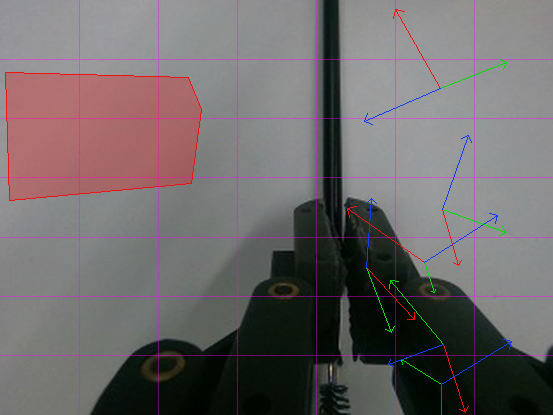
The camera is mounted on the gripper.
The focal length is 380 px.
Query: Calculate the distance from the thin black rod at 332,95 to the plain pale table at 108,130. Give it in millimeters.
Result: The thin black rod at 332,95 and the plain pale table at 108,130 are 75 mm apart.
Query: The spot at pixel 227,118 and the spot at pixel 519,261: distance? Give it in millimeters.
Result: distance from the spot at pixel 227,118 to the spot at pixel 519,261 is roughly 103 mm
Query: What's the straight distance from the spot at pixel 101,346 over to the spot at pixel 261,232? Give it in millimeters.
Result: The straight-line distance between the spot at pixel 101,346 and the spot at pixel 261,232 is 57 mm.
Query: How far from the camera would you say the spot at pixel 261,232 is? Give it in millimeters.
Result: Measured from the camera, the spot at pixel 261,232 is 116 mm away.
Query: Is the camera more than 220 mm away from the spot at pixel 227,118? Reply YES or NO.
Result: NO.
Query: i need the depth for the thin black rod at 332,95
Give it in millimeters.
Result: The z-distance from the camera to the thin black rod at 332,95 is 124 mm.
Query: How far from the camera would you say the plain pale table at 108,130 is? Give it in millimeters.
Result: The plain pale table at 108,130 is at a depth of 128 mm.
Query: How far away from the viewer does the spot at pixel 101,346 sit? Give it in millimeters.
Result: From the look of it, the spot at pixel 101,346 is 112 mm from the camera.
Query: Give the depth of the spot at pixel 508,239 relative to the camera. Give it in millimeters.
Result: The camera is separated from the spot at pixel 508,239 by 111 mm.
